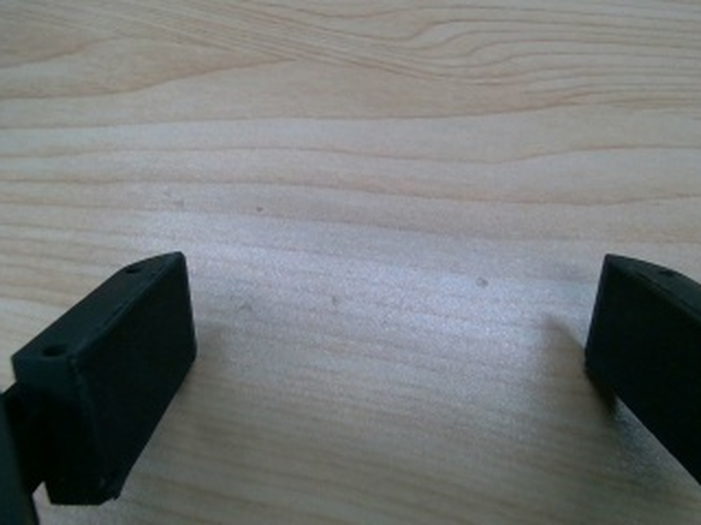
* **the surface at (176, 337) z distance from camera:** 8.4 centimetres.
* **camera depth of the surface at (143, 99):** 13.6 centimetres.
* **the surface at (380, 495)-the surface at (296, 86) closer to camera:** The surface at (380, 495).
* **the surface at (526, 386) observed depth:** 10.3 centimetres.
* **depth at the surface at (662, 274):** 8.1 centimetres.
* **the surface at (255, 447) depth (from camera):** 9.6 centimetres.
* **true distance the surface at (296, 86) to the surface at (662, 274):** 10.6 centimetres.
